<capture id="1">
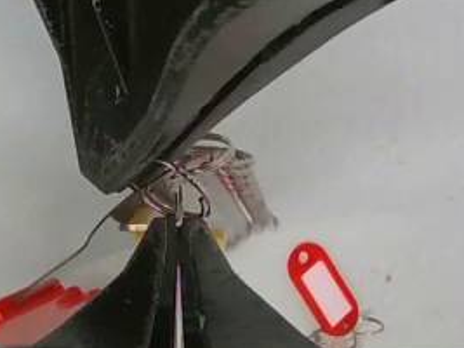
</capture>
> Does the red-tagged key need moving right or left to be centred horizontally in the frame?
Left
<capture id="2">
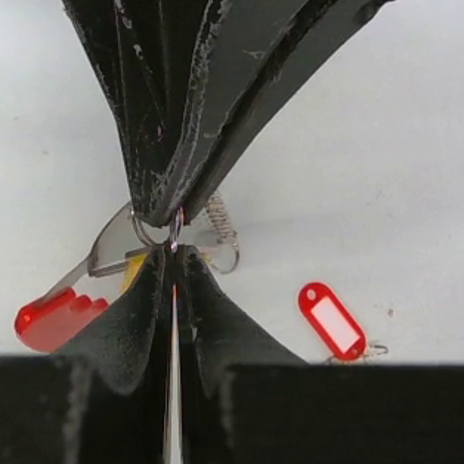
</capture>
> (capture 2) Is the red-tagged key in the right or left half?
Right
